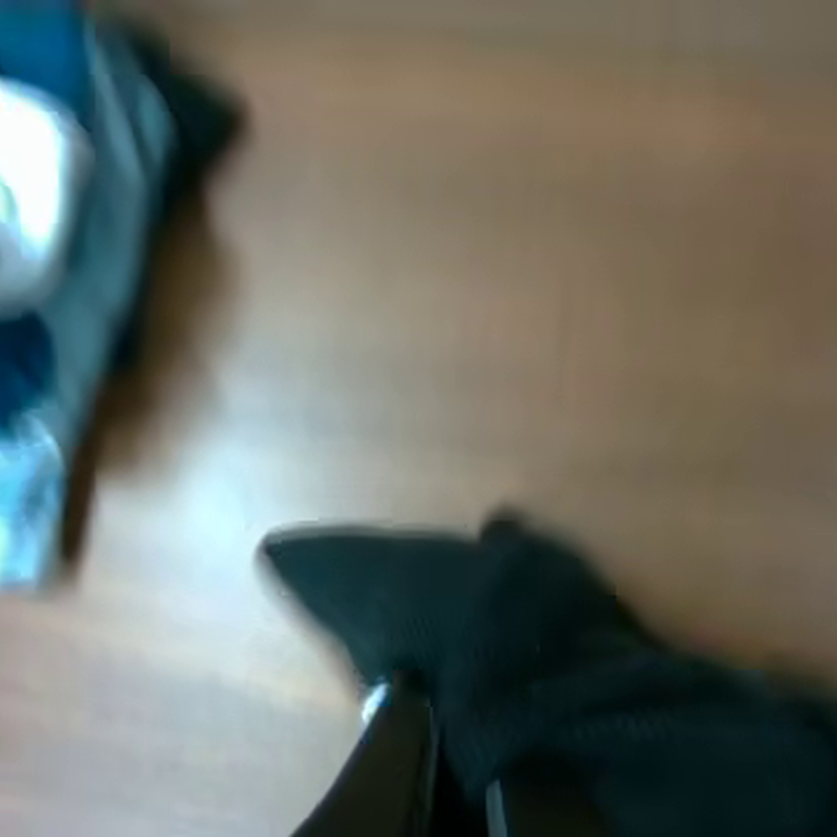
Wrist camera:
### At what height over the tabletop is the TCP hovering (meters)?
~0.286 m.

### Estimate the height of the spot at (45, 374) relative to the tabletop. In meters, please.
~0.063 m.

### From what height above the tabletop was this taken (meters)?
~0.386 m.

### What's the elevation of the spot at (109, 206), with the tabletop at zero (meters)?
~0.050 m.

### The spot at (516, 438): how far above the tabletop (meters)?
~0.000 m.

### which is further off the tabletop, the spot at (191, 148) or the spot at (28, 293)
The spot at (28, 293).

